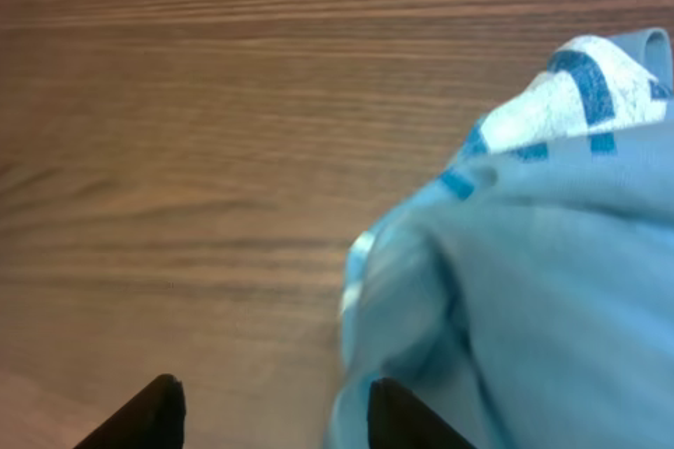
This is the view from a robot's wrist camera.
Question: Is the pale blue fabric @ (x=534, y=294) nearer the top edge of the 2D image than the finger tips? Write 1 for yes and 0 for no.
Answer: 1.

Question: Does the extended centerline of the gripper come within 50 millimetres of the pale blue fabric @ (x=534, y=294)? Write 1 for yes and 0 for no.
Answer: 0

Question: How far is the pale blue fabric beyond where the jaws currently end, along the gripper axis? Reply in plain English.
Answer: Around 33 millimetres forward.

